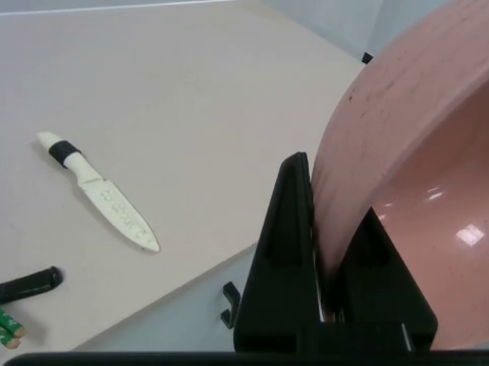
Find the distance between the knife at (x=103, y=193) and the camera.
321 mm
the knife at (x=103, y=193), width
24 mm
